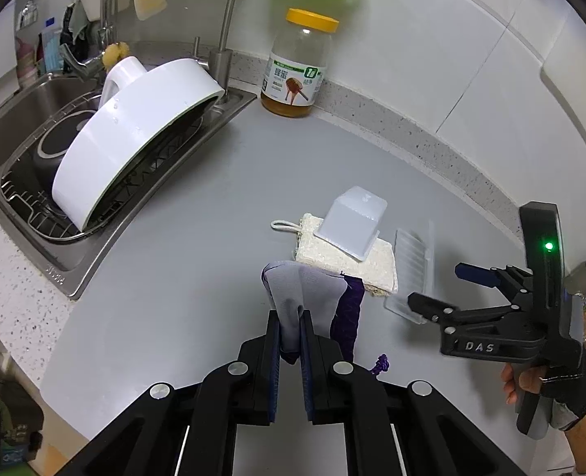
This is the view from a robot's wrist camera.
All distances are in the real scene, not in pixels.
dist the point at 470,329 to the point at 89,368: 289 mm
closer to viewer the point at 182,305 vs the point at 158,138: The point at 182,305
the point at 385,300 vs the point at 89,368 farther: The point at 385,300
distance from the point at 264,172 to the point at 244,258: 115 mm
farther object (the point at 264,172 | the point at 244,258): The point at 264,172
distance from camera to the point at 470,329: 137 mm
